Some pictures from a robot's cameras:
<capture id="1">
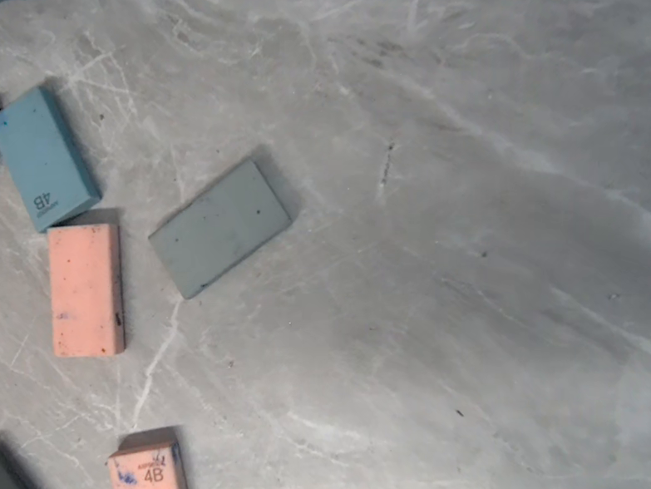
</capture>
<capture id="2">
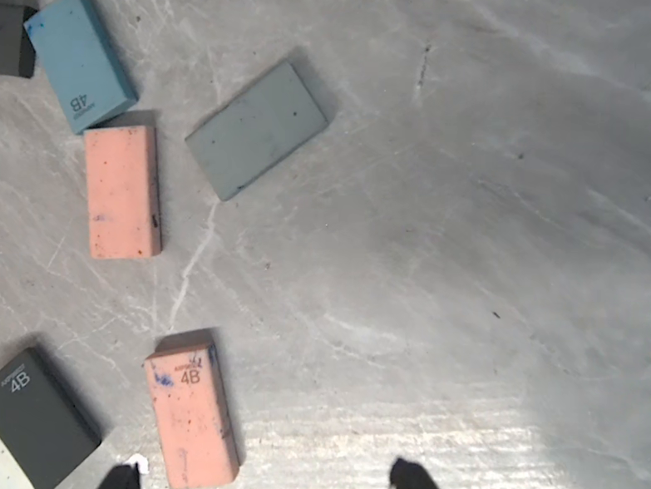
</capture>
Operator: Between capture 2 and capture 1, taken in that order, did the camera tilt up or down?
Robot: up
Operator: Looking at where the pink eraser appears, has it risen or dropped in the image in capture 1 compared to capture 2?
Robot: dropped
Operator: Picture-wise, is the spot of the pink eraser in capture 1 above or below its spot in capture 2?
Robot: below
